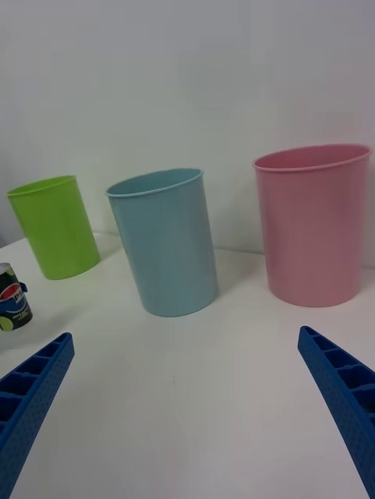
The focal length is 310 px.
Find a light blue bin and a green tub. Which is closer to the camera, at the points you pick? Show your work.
Light blue bin: at (168, 242), depth: about 45.2 cm
Green tub: at (56, 226), depth: about 69.1 cm
Comparison: 45.2 < 69.1
Closer: light blue bin
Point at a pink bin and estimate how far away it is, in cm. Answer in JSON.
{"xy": [317, 226], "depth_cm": 39.0}
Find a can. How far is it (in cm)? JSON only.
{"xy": [12, 300], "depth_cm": 55.9}
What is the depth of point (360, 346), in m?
0.376
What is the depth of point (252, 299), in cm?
51.8
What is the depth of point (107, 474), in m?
0.317
